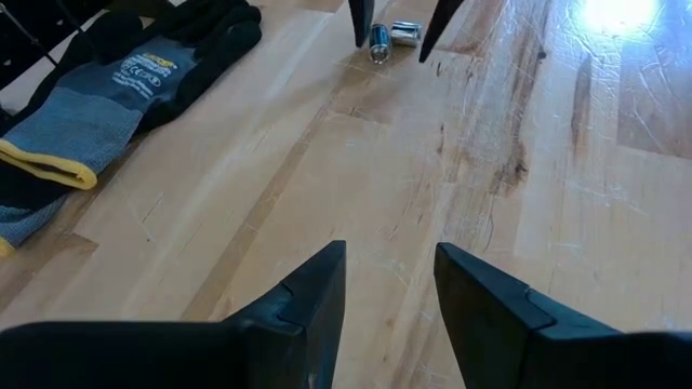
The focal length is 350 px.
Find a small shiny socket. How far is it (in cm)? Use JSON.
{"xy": [381, 42], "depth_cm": 25.8}
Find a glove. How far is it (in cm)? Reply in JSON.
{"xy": [63, 145], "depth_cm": 21.8}
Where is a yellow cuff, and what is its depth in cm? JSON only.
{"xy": [72, 173], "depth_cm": 21.3}
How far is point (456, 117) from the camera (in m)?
0.229
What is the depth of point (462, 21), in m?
0.282
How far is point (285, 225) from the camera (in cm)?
20.0
